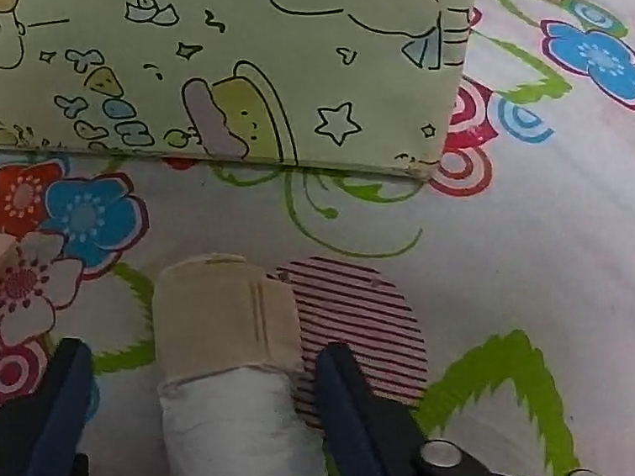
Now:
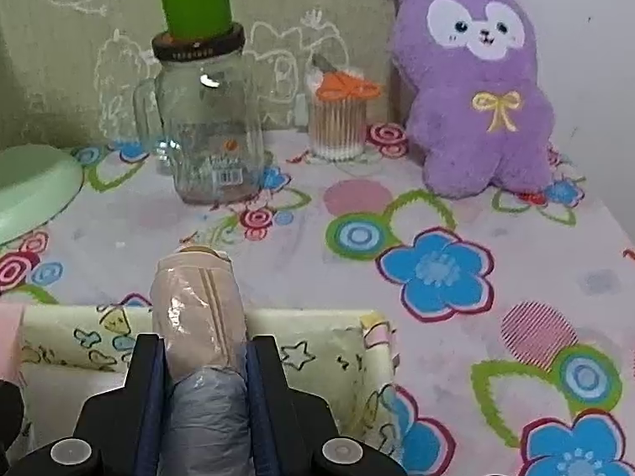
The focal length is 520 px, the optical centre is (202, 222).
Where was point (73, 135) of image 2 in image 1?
out of view
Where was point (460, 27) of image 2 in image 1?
out of view
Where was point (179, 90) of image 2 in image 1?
out of view
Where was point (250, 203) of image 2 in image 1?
out of view
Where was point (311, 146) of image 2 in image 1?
out of view
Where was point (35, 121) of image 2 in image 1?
out of view
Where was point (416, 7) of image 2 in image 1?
out of view
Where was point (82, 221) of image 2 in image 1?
out of view
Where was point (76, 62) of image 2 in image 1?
out of view
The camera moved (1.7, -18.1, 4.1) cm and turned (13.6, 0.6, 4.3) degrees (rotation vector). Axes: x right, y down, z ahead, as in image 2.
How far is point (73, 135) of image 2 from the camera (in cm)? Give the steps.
In image 1: out of view, so can't triangulate
Depth ~ 58.1 cm
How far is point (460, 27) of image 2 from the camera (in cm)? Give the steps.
In image 1: out of view, so can't triangulate
Depth ~ 36.9 cm
